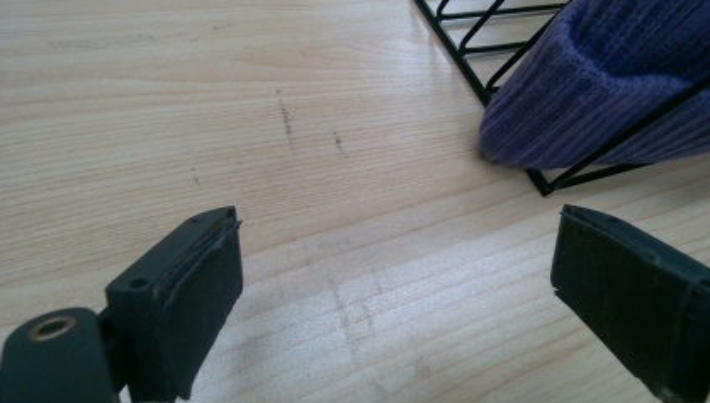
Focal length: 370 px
Prompt: Check whether the distance from the camera to the point at x=590, y=368 is below 30 cm.
Response: Yes

Prompt: What's the distance to the beanie near x=610, y=85 from the camera position in cm? It may not be in the frame, in which case answer 'not visible'.
Response: 12.4 cm

Prompt: Estimate how far from the lens the point at x=191, y=255 is. In cm, please.
Response: 7.3 cm

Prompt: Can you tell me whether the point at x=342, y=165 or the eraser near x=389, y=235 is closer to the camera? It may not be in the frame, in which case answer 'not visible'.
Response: not visible

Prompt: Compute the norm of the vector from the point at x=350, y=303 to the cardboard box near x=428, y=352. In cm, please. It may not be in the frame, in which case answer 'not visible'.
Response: not visible

